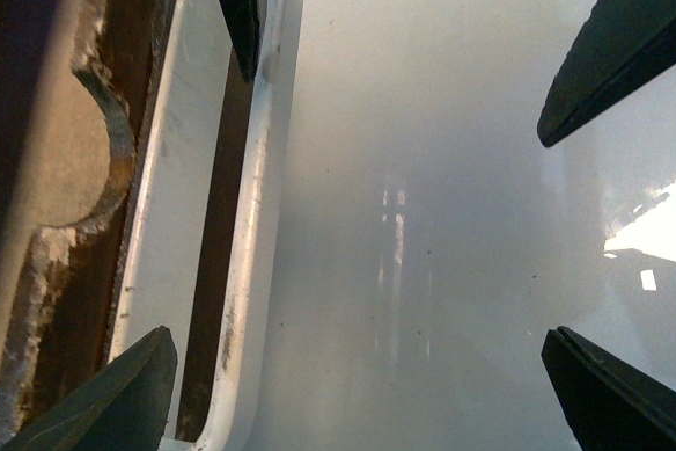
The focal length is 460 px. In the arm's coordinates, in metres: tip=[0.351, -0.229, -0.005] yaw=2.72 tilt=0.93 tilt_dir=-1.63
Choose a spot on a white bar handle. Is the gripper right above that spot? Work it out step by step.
White bar handle: pixel (243, 253)
Where the gripper would land: (461, 379)
Offset right in the image ≈ -0.026 m
Offset up in the image ≈ 0.021 m
Image right, in the arm's axes = (cos(yaw), sin(yaw)) = (cos(2.72), sin(2.72)) = (-0.912, 0.409)
Image up, in the arm's axes = (-sin(yaw), cos(yaw)) = (-0.409, -0.912)
Move = offset right · image right + offset up · image up = -0.026 · (-0.912, 0.409) + 0.021 · (-0.409, -0.912) = (0.015, -0.030) m
Target = tip + move = (0.351, -0.229) + (0.015, -0.030) = (0.366, -0.259) m
Distance to move = √(0.015² + (-0.030)²) = 0.034 m
Lined up (within 0.02 m)? 0.034 ≥ 0.02, so no
